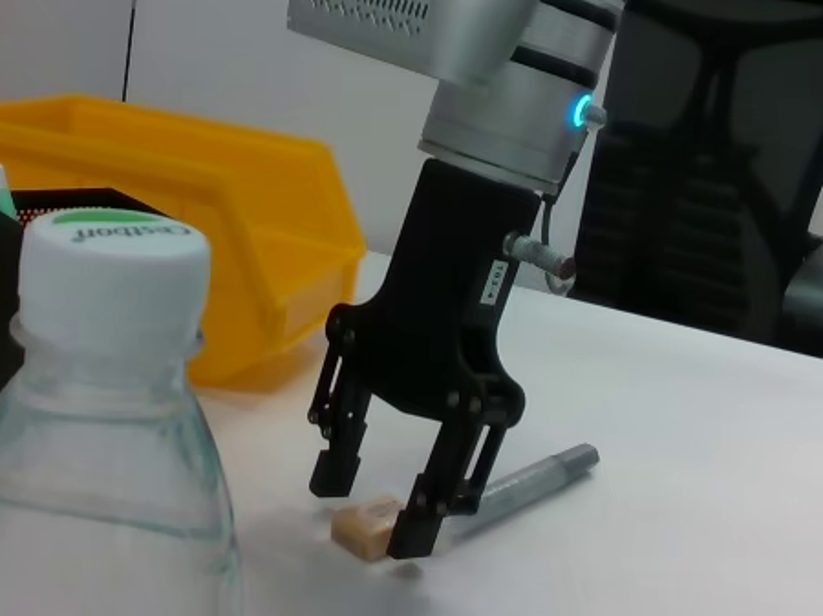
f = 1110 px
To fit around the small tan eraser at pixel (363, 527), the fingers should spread 2.5 cm.
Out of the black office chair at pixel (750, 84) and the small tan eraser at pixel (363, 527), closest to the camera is the small tan eraser.
